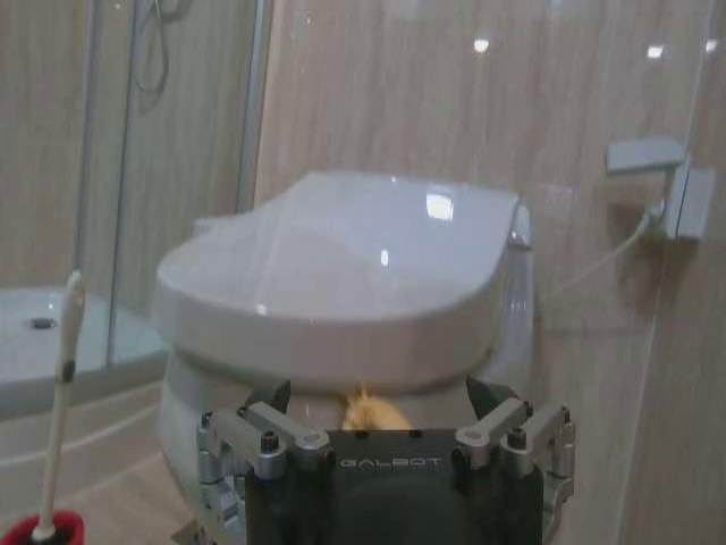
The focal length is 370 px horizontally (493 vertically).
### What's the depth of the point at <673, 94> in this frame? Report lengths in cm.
67.0cm.

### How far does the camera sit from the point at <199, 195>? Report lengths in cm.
101.0cm.

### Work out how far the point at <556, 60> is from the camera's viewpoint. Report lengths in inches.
29.6in.

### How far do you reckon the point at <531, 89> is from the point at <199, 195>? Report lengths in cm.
85.1cm.

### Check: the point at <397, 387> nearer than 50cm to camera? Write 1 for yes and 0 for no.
1

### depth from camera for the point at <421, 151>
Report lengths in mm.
869mm.

